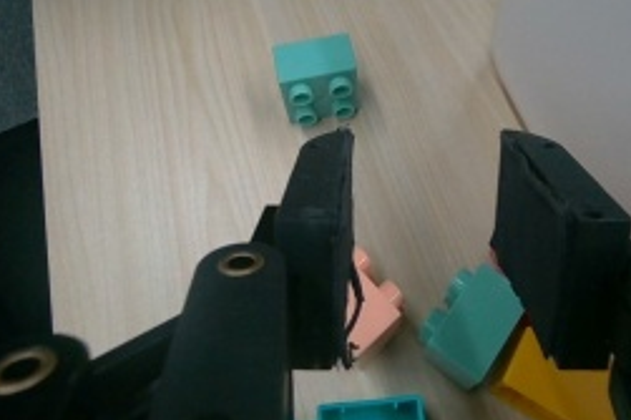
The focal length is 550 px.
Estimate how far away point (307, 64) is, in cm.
21.7
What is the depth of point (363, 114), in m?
0.242
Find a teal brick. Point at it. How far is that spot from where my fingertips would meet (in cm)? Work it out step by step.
Where the fingertips would meet: pixel (421, 169), depth ≈ 11.2 cm
Teal brick: pixel (315, 61), depth ≈ 21.7 cm
Forward = object depth - fingertip depth = 21.7 - 11.2 = 10.5 cm
Right of the fingertips ≈ -3.4 cm
Down from the fingertips ≈ -3.7 cm
Straight-line distance = √(forward² + right² + down²) = √(10.5² + (-3.4)² + (-3.7)²) = 11.6 cm
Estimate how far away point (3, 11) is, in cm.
110.1
